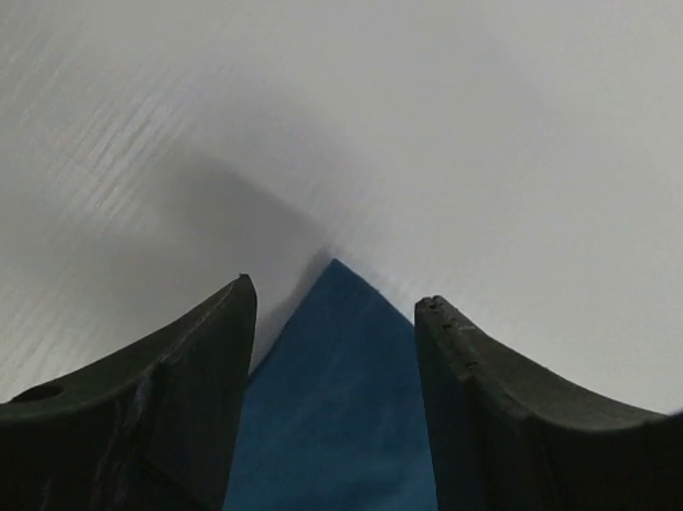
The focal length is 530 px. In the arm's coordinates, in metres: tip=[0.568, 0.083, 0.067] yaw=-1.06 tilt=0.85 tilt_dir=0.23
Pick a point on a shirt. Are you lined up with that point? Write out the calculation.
Shirt: at (330, 452)
Going straight down, the gripper lands at: (301, 287)
Offset right in the image: about 0.010 m
Offset up in the image: about -0.060 m
Image right, in the arm's axes = (cos(yaw), sin(yaw)) = (cos(-1.06), sin(-1.06)) = (0.489, -0.872)
Image up, in the arm's axes = (-sin(yaw), cos(yaw)) = (0.872, 0.489)
Move = offset right * image right + offset up * image up = 0.010 * (0.489, -0.872) + (-0.060) * (0.872, 0.489) = (-0.047, -0.038) m
New position = tip + move = (0.568, 0.083) + (-0.047, -0.038) = (0.521, 0.045) m
Length of the move = sqrt((-0.047)^2 + (-0.038)^2) = 0.060 m
Lined up (within 0.02 m)? 0.060 >= 0.02, so no
